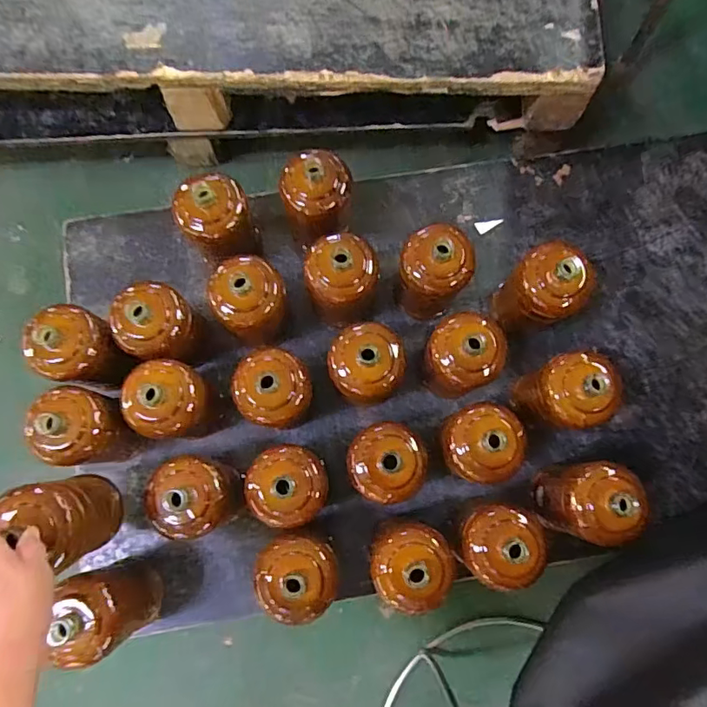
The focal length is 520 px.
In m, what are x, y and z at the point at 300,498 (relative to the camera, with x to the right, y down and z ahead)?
(-0.058, 0.161, 0.579)

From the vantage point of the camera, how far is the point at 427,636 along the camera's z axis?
779 mm

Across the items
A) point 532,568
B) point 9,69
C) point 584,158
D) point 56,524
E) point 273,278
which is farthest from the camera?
point 584,158

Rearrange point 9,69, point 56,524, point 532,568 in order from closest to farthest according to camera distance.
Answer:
point 56,524
point 532,568
point 9,69

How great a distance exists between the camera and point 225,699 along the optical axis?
0.770 m

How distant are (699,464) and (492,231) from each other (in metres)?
0.450

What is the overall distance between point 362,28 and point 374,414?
553mm

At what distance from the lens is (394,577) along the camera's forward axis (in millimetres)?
568

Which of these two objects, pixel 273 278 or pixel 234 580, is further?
pixel 234 580

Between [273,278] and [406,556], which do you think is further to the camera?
[273,278]

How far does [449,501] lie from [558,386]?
236 millimetres

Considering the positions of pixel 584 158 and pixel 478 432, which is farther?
pixel 584 158

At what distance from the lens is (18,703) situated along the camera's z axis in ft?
1.187

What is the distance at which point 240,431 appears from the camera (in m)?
0.748

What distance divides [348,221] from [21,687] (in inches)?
22.80

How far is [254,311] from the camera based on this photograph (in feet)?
2.102

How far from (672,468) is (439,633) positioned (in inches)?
16.36

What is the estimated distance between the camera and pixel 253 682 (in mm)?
775

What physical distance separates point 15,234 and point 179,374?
0.506m

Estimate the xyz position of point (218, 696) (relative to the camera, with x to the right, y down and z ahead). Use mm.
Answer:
(-199, 505, 769)

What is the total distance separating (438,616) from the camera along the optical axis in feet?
2.579

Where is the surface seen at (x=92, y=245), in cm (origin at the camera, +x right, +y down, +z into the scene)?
(-39.2, -16.2, 78.4)

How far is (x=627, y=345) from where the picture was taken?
2.566 ft
